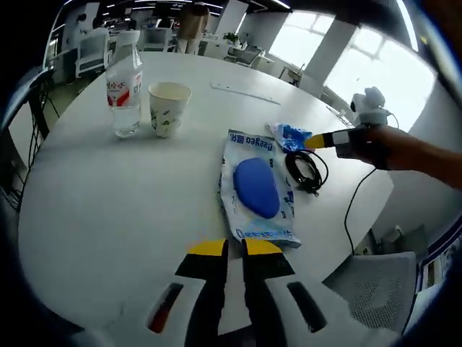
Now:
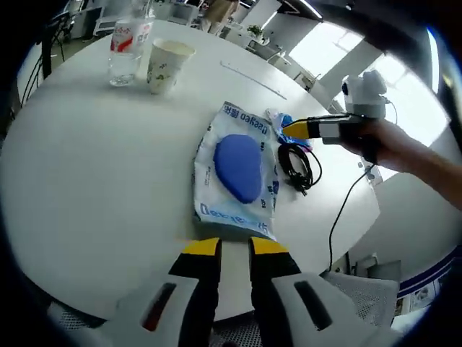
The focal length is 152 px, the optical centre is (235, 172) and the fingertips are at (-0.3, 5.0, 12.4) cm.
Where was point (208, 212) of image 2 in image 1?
[244, 234]
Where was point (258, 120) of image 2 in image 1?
[262, 139]
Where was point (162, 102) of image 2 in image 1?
[173, 144]
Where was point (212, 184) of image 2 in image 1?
[239, 210]
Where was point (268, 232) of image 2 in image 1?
[293, 237]
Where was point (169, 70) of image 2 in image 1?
[173, 115]
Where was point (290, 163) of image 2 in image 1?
[298, 170]
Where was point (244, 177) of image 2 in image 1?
[263, 196]
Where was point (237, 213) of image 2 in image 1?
[265, 229]
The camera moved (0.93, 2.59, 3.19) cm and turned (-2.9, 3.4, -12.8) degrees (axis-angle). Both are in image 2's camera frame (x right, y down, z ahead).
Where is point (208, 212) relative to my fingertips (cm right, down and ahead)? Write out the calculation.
Same point in image 1: (244, 234)
Lens distortion: small
Without the rotation = (244, 234) rotated by (2.9, -3.4, 12.8) degrees = (222, 225)
Shift in x = 222 − 208 = 14 px
Pixels from centre = 222 − 235 = -13 px
Depth = (focal length × move right − pixels from centre × move ahead) ÷ shift = (152 × 0.93 − (-13) × 3.19) ÷ 14 = (141.36 − (-41.47)) ÷ 14 = 182.83 ÷ 14 = 13.1 cm
Right of the camera = (x − centre x) × depth ÷ focal length = (208 − 235) × 13.1 ÷ 152 = -2.3 cm
Down from the camera = (y − centre y) × depth ÷ focal length = (212 − 172) × 13.1 ÷ 152 = 3.4 cm
Offset = (right, down, depth) − fingertips = (-2.3, 3.4, 13.1) − (-0.3, 5.0, 12.4) = (-2.0, -1.6, 0.7) cm
If I closed now, would that point be between the fingertips? maybe
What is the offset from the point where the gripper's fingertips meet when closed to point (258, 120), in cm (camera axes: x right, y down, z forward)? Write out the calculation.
Same point in image 1: (262, 139)
Lens distortion: too large to triangulate
Estimated depth ≈ 26.2 cm
Right of the camera ≈ 4.2 cm
Down from the camera ≈ -9.4 cm
Offset = (right, down, depth) − fingertips = (4.2, -9.4, 26.2) − (-0.3, 5.0, 12.4) = (4.5, -14.4, 13.8) cm
If I closed now, would that point be between the fingertips? no
